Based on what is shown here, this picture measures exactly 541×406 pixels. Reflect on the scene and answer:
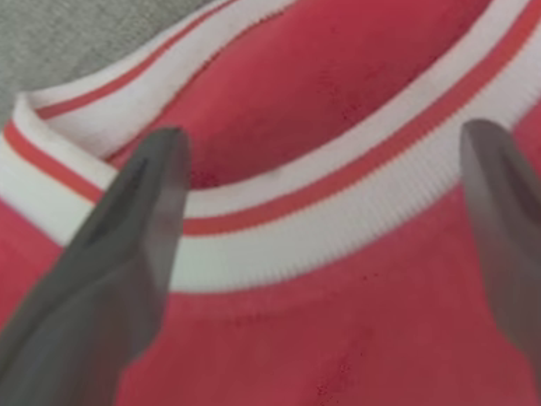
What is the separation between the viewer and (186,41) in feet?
0.480

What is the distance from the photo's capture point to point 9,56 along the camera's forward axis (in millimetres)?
157

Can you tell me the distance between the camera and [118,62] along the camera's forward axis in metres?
0.154

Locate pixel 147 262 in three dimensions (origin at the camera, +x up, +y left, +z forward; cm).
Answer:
(-0.7, 1.5, 9.0)

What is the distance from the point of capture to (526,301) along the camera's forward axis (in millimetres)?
78

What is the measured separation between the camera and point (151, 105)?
0.149m

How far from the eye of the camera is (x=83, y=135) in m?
0.153

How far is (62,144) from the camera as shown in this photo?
5.78 inches

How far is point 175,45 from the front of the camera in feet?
0.483

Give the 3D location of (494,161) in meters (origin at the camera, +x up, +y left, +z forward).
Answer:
(0.006, -0.031, 0.093)

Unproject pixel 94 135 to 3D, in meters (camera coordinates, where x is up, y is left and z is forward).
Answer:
(0.015, 0.038, 0.153)

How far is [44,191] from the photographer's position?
14.6 cm
